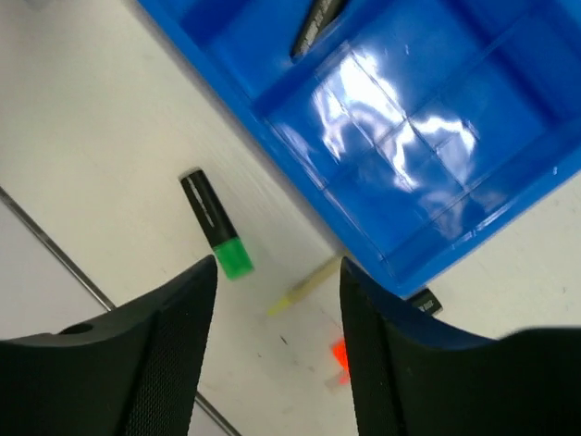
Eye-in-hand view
The point at (25, 247) appears at a camera distance of 37.4 cm.
The point at (224, 143) appears at a camera distance of 33.4 cm.
The point at (64, 204) appears at a camera distance of 36.4 cm.
